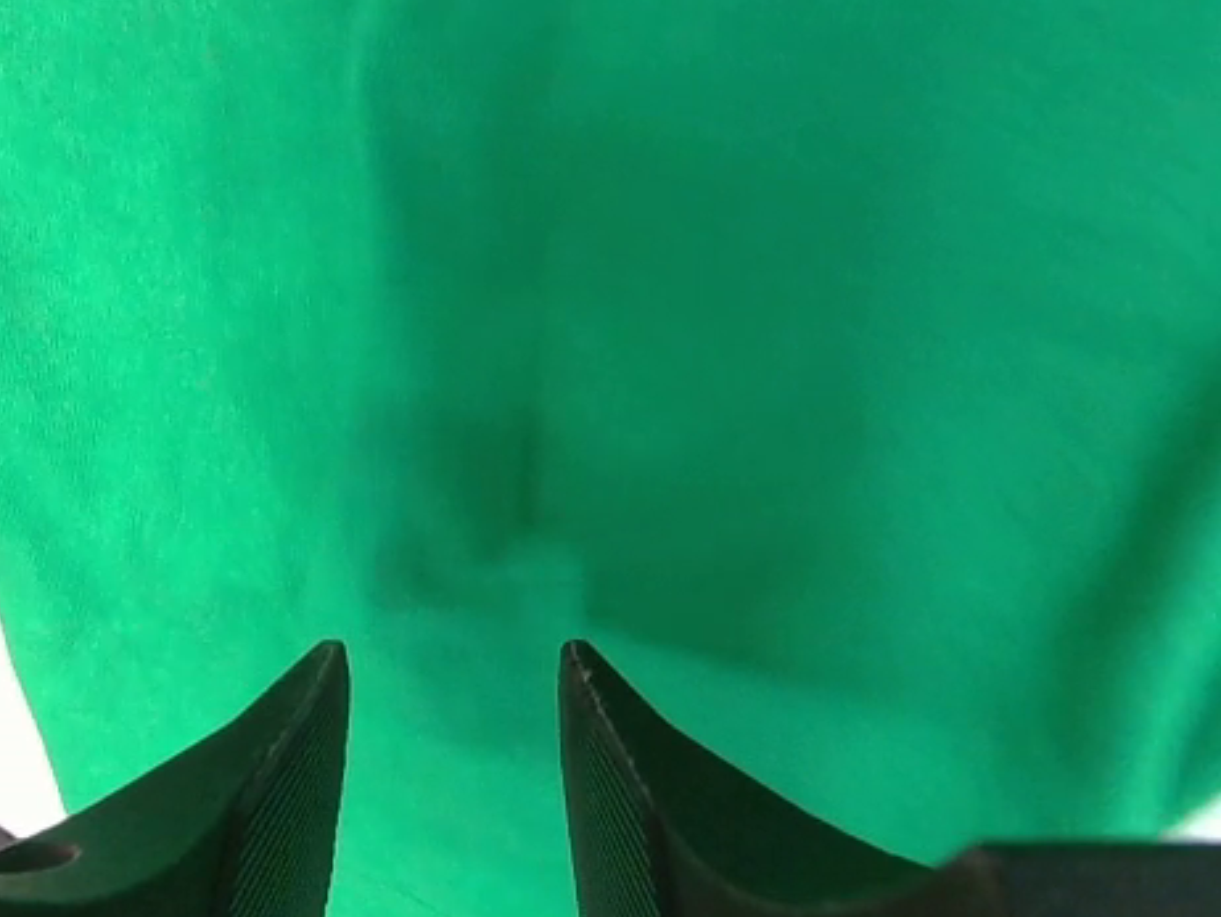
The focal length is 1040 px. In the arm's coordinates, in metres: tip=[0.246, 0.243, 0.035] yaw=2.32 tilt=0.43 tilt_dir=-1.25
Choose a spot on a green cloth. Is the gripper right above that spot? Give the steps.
Green cloth: pixel (757, 286)
Going straight down, the gripper lands at: (485, 604)
Offset right in the image ≈ 0.031 m
Offset up in the image ≈ 0.058 m
Image right, in the arm's axes = (cos(yaw), sin(yaw)) = (cos(2.32), sin(2.32)) = (-0.681, 0.732)
Image up, in the arm's axes = (-sin(yaw), cos(yaw)) = (-0.732, -0.681)
Move = offset right · image right + offset up · image up = 0.031 · (-0.681, 0.732) + 0.058 · (-0.732, -0.681) = (-0.064, -0.017) m
Goal = tip + move = (0.246, 0.243) + (-0.064, -0.017) = (0.182, 0.226) m
Length of the move = √((-0.064)² + (-0.017)²) = 0.066 m
Lined up (within 0.02 m)? 0.066 ≥ 0.02, so no
